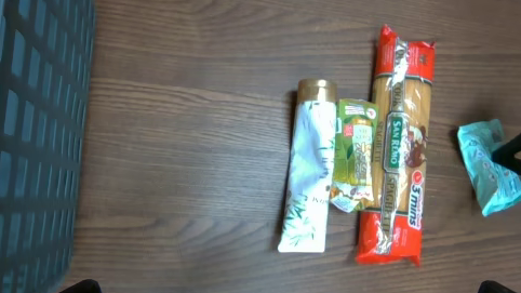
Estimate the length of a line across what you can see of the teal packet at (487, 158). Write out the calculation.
True size ≈ 12.4 cm
Edges: (475, 123), (506, 208)
Size in pixels = sqrt((506 - 475)^2 + (208 - 123)^2) = 90 px
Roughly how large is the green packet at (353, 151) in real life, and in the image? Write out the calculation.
True size ≈ 13.8 cm
Edges: (351, 211), (356, 100)
Size in pixels = sqrt((356 - 351)^2 + (211 - 100)^2) = 111 px
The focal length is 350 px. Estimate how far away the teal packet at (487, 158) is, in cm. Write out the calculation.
Distance = focal length * true size / size in pixels = 350 * 12.4 / 90 = 48.2 cm
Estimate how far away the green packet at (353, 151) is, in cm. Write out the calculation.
Distance = focal length * true size / size in pixels = 350 * 13.8 / 111 = 43.5 cm
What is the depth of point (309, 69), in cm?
47.4
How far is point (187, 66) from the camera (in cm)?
44.0
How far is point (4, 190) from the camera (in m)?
0.20
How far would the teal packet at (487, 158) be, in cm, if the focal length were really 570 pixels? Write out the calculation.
Distance = focal length * true size / size in pixels = 570 * 12.4 / 90 = 78.5 cm
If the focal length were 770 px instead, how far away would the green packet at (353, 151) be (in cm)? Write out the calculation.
Distance = focal length * true size / size in pixels = 770 * 13.8 / 111 = 95.7 cm
